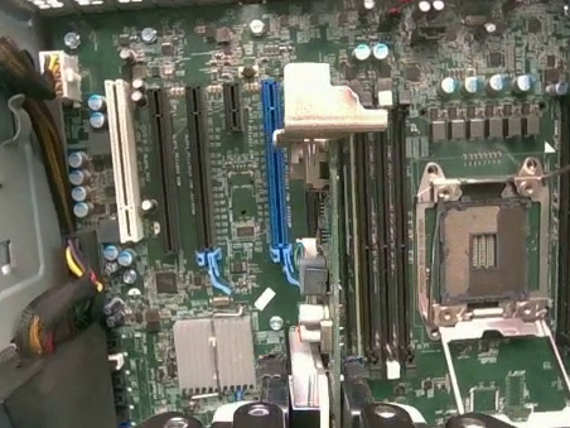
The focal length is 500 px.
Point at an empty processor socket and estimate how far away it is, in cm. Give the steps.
Pixel: (483, 253)
Edge pixels: (484, 203), (485, 301)
Apparent size = √((485 - 484)² + (301 - 203)²) = 98 px
Actual size ≈ 5.7 cm
Distance = focal length · actual size / apparent size = 500 · 5.7 / 98 = 29.1 cm
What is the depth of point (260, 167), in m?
0.277
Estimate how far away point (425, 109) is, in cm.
27.2
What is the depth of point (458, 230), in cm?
28.0
